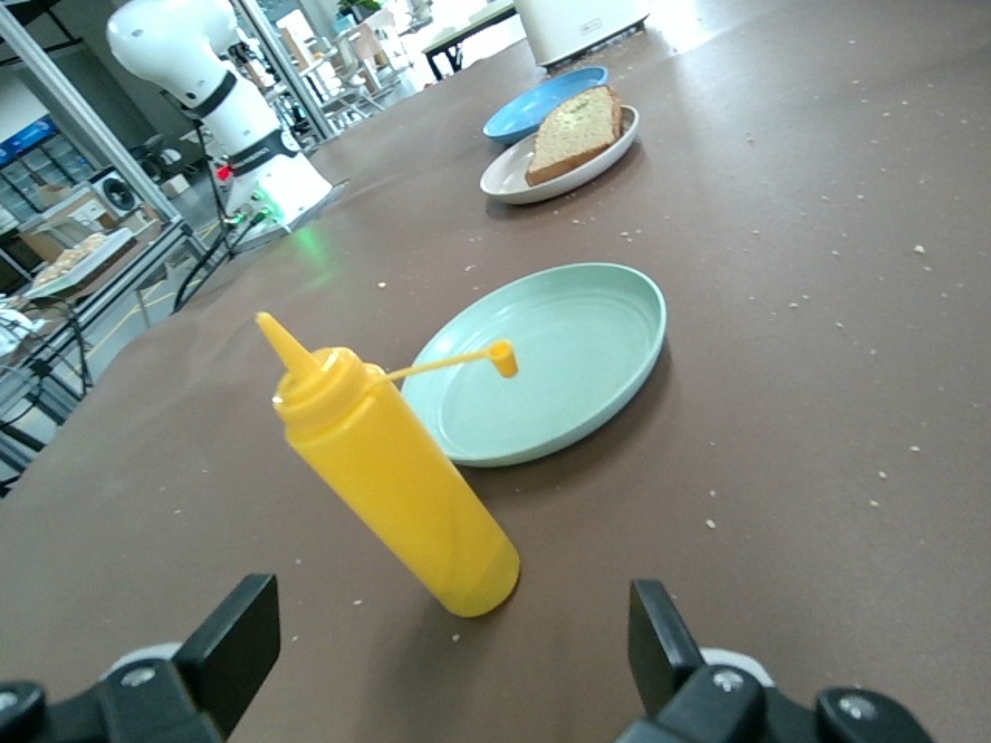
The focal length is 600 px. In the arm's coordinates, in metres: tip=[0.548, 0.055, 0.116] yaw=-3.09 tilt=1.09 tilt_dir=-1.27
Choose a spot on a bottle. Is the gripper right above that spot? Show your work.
Bottle: pixel (352, 426)
Spot straight below the gripper: below the picture
Offset right in the picture: about -0.041 m
Offset up in the picture: about 0.075 m
Picture right, in the arm's axes = (cos(yaw), sin(yaw)) = (cos(-3.09), sin(-3.09)) = (-0.999, -0.052)
Picture up, in the arm's axes = (-sin(yaw), cos(yaw)) = (0.052, -0.999)
Move = offset right * picture right + offset up * picture up = -0.041 * (-0.999, -0.052) + 0.075 * (0.052, -0.999) = (0.045, -0.073) m
Target = tip + move = (0.548, 0.055) + (0.045, -0.073) = (0.593, -0.018) m
Length of the move = sqrt(0.045^2 + (-0.073)^2) = 0.086 m
Lined up (within 0.02 m)? 0.086 >= 0.02, so no
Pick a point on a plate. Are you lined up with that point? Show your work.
Plate: pixel (582, 324)
Spot straight below the gripper: below the picture
Offset right in the picture: about 0.030 m
Offset up in the picture: about 0.279 m
Picture right, in the arm's axes = (cos(yaw), sin(yaw)) = (cos(-3.09), sin(-3.09)) = (-0.999, -0.052)
Picture up, in the arm's axes = (-sin(yaw), cos(yaw)) = (0.052, -0.999)
Move = offset right * picture right + offset up * picture up = 0.030 * (-0.999, -0.052) + 0.279 * (0.052, -0.999) = (-0.015, -0.280) m
Target = tip + move = (0.548, 0.055) + (-0.015, -0.280) = (0.533, -0.225) m
Length of the move = sqrt((-0.015)^2 + (-0.280)^2) = 0.280 m
Lined up (within 0.02 m)? 0.280 >= 0.02, so no
